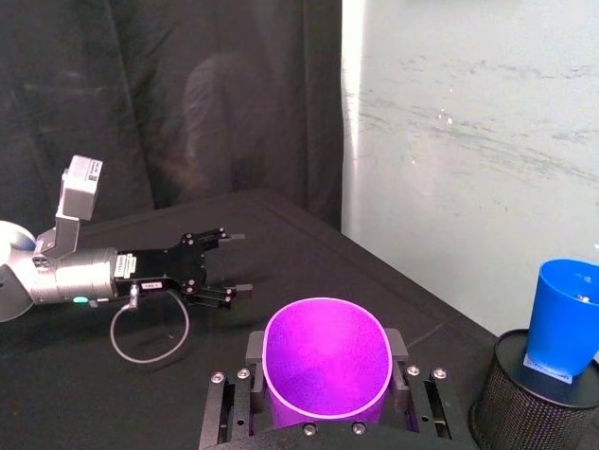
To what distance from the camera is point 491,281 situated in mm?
774

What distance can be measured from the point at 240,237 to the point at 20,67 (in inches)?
20.42

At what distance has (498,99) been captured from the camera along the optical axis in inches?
26.20

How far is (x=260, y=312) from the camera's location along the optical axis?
0.525m

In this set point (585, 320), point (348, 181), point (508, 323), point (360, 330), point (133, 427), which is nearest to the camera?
point (360, 330)

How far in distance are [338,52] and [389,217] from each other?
0.442 m

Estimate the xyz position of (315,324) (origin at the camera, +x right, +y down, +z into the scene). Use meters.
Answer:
(0.007, 0.044, 0.167)

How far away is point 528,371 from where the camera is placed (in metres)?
0.311

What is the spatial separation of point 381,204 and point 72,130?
0.746 metres

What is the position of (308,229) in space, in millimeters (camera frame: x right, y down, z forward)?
(17, 9, 739)

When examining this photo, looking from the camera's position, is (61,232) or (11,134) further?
(11,134)

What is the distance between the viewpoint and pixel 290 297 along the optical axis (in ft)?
1.819

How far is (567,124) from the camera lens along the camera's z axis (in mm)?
578

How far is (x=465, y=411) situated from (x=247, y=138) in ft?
2.288

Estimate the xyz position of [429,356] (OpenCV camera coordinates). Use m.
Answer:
(0.156, 0.159, 0.448)

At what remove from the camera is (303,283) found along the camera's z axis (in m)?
0.583

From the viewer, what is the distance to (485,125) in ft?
2.296

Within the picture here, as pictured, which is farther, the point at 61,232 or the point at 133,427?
the point at 133,427

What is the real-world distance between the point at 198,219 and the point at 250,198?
14.5cm

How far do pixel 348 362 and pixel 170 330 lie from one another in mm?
387

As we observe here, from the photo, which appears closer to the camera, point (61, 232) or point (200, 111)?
point (61, 232)

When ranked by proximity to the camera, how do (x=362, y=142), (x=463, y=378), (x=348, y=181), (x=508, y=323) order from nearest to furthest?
(x=463, y=378)
(x=508, y=323)
(x=362, y=142)
(x=348, y=181)

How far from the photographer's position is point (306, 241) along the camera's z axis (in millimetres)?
701
